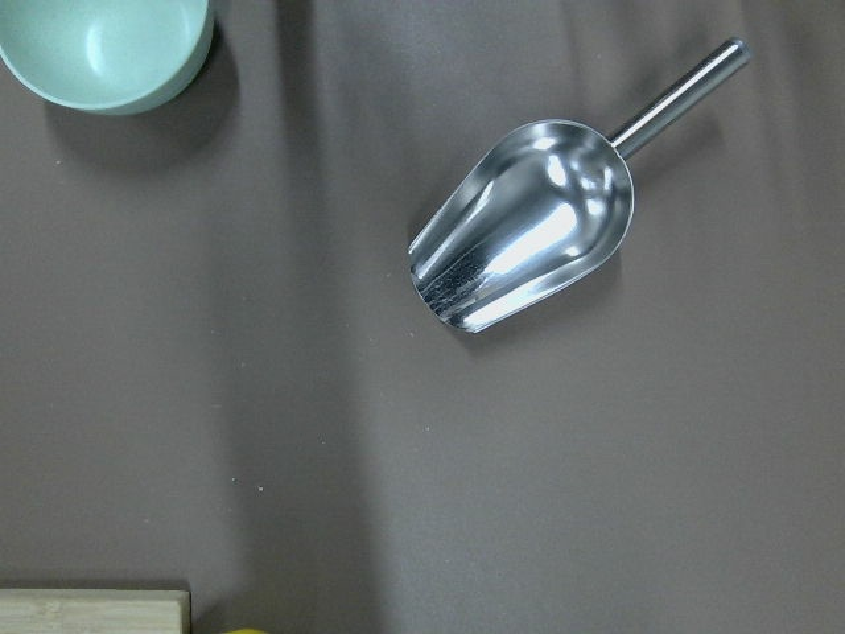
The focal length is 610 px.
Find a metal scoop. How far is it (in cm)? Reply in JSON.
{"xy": [541, 211], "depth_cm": 38.0}
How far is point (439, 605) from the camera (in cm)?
40.1
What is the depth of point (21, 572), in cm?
40.8
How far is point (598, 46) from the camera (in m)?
0.41
